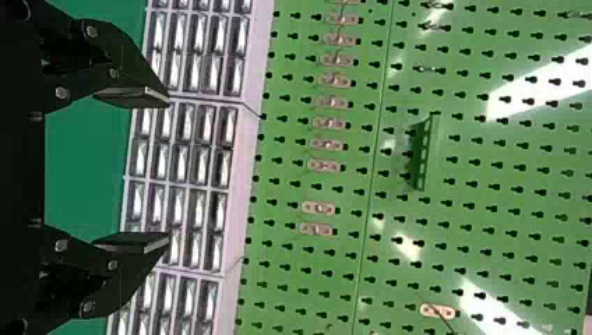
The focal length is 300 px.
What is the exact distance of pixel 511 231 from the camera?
2.244 feet

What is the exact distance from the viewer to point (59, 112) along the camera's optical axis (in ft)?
1.431

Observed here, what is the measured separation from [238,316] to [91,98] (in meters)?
0.563

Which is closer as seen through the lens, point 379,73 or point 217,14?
point 217,14

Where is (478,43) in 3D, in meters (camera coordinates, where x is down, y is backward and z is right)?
(-0.289, -0.682, 0.413)

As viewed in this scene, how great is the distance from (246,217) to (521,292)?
2.129 feet

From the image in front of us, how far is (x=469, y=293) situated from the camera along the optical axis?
68.2 centimetres

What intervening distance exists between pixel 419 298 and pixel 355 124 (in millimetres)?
428

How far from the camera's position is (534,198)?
0.669 m

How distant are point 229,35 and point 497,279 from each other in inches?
30.69

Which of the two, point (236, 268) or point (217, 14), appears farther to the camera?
point (236, 268)

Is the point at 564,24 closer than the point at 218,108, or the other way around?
the point at 218,108

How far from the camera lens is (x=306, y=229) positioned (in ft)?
2.341

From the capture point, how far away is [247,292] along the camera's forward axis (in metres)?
0.727

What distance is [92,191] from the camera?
1.700 ft

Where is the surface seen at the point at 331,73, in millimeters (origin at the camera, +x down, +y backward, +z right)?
(-229, -711, 81)

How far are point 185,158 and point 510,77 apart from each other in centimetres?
73.6

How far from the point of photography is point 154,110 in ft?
1.911

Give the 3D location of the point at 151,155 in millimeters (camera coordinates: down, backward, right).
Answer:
(-28, -582, -283)

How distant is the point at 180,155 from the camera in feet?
1.879

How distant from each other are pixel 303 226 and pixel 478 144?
1.447 ft
